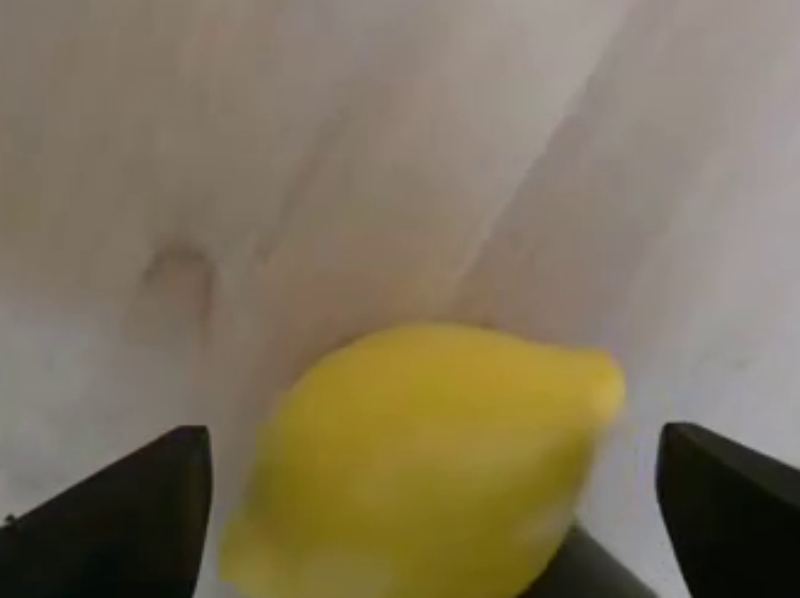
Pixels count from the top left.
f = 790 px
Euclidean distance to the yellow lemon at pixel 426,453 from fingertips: 0.9 cm
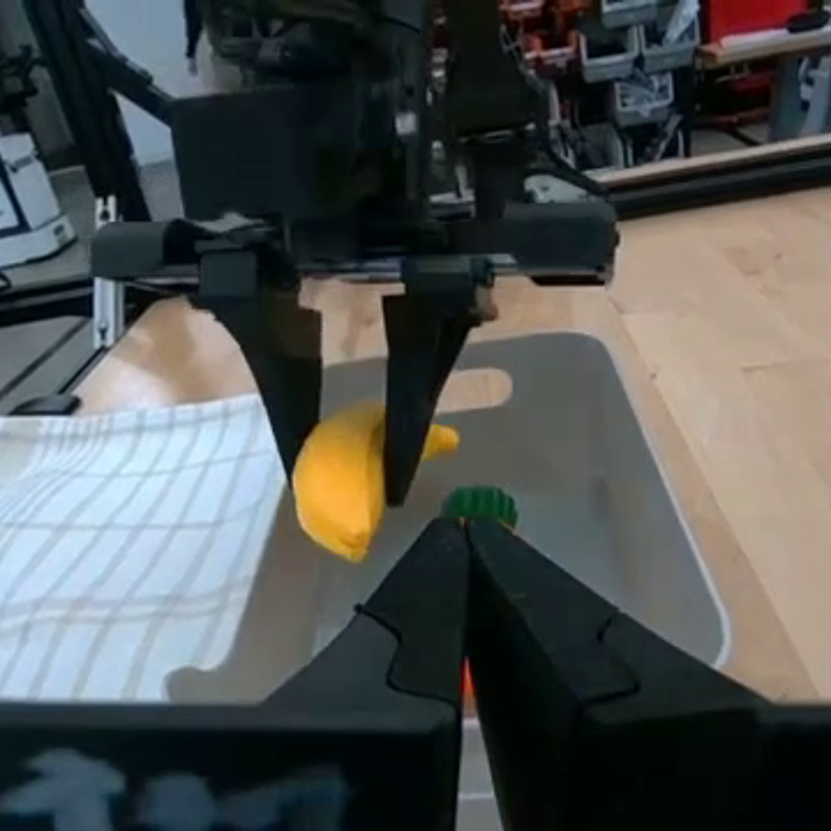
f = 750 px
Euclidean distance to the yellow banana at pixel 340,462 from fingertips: 13.9 cm
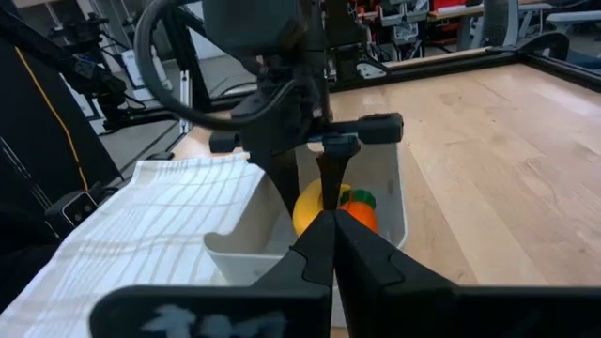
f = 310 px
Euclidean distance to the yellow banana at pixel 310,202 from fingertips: 18.5 cm
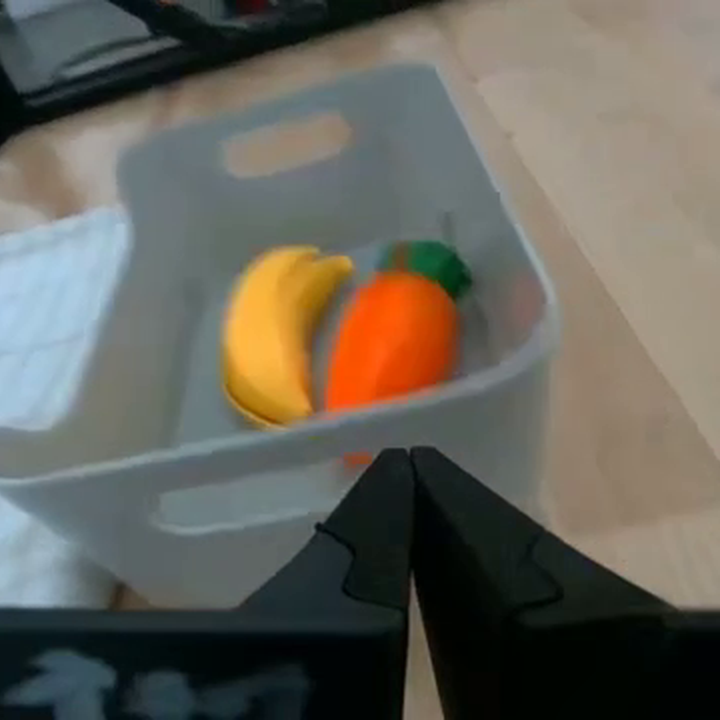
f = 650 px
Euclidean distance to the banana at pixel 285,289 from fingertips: 16.0 cm
